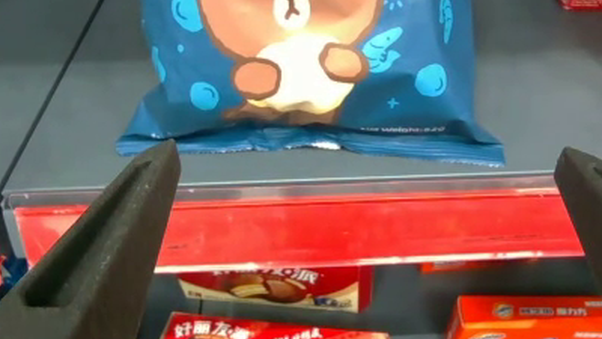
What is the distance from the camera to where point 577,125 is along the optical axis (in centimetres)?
27.7

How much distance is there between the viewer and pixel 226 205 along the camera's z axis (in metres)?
0.267

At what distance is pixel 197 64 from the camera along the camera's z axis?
245 millimetres

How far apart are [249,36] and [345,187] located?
0.092m

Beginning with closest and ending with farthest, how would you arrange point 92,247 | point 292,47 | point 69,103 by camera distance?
1. point 92,247
2. point 292,47
3. point 69,103

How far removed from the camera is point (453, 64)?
247 millimetres

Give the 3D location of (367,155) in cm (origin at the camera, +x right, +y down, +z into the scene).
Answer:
(3.8, -0.7, 27.2)

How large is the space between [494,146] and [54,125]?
259 millimetres

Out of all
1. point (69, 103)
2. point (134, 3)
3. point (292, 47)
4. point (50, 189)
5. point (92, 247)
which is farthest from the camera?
point (134, 3)

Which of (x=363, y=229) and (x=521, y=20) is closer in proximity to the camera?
(x=363, y=229)

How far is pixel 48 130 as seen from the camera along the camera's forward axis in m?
0.304

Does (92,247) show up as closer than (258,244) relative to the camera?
Yes

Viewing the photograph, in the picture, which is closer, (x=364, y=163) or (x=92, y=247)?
(x=92, y=247)

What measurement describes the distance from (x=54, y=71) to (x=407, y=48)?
0.242 metres

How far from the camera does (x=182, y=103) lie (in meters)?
0.257

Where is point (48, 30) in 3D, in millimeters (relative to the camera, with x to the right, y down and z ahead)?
(-187, -103, 378)

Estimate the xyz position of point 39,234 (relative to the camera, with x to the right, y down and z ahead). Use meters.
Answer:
(-0.139, 0.035, 0.271)

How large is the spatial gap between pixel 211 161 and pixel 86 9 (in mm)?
206

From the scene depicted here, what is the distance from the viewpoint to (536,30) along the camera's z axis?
344 millimetres

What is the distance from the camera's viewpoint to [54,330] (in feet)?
0.236

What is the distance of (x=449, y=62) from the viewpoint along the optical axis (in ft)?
0.802

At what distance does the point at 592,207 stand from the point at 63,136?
0.285m

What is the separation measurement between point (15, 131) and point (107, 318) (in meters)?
0.266
